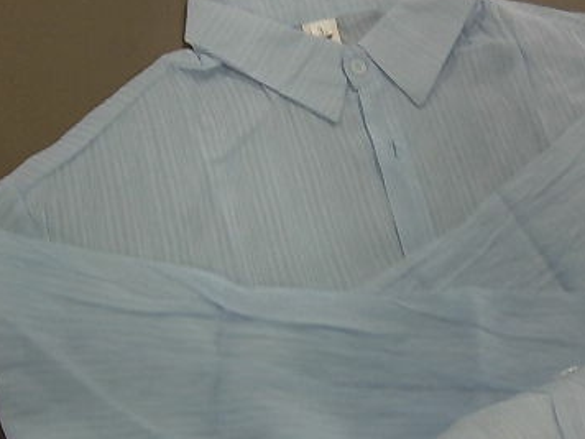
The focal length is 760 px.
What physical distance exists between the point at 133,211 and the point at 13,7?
0.174 metres

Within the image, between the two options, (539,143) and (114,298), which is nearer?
(114,298)

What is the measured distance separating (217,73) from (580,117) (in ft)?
0.870

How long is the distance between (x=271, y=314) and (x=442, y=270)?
0.118m

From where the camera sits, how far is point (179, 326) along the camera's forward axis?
1.533 ft

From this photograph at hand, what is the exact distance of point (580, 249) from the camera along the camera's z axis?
53.9cm

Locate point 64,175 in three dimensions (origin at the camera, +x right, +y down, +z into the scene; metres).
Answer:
(-0.148, -0.029, 0.487)

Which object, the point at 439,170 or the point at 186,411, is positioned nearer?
the point at 186,411

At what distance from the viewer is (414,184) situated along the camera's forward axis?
1.732ft

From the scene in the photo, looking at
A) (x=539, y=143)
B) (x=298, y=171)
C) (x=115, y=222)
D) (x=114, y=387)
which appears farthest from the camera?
(x=539, y=143)

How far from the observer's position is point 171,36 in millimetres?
539

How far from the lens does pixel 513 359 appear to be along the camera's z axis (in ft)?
1.639

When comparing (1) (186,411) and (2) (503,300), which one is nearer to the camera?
(1) (186,411)

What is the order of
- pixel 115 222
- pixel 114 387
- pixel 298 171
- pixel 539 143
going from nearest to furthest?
1. pixel 114 387
2. pixel 115 222
3. pixel 298 171
4. pixel 539 143

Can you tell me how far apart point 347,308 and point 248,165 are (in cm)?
11.5

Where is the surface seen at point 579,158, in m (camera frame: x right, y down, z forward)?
(0.202, -0.043, 0.561)

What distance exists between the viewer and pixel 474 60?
57.5 centimetres

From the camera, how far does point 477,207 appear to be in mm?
531

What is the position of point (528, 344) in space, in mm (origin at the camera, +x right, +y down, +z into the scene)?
(151, 80, 504)

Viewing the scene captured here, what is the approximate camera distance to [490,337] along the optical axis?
0.501m

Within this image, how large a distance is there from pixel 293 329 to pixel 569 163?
23.4 centimetres

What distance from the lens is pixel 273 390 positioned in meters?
0.465

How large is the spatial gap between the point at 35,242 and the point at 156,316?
9.0 cm
